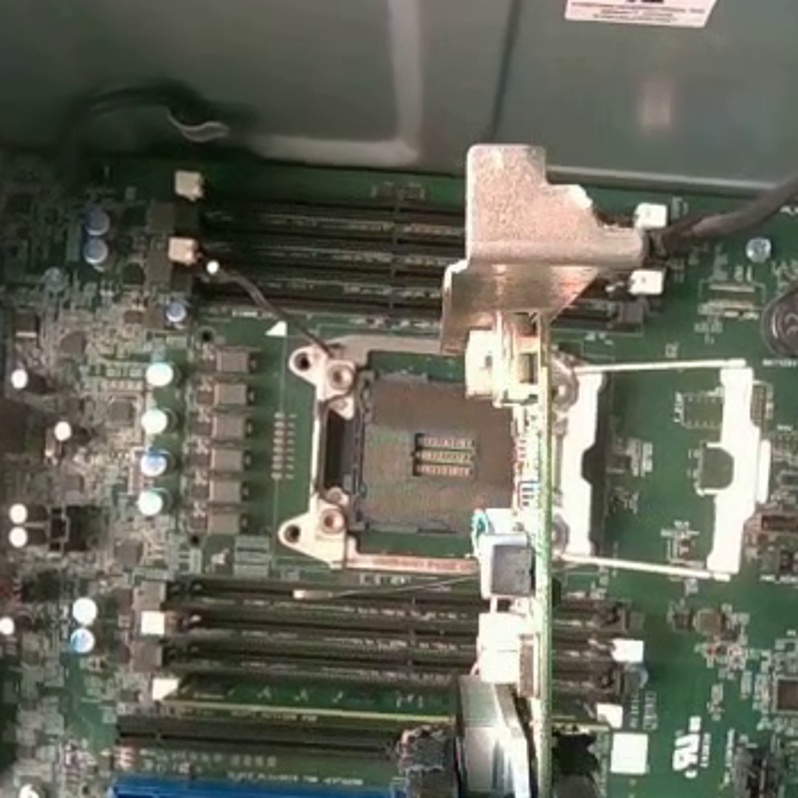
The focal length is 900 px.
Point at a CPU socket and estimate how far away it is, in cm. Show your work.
Location: (427, 450)
Edge pixels: (391, 572), (407, 340)
Span in pixels = √((407 − 391)² + (572 − 340)²) = 233 px
True span ≈ 7.6 cm
Depth = focal length × true span / span in pixels = 900 × 7.6 / 233 = 29.4 cm
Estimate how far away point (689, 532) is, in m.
0.296
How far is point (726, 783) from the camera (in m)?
0.299
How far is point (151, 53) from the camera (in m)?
0.229
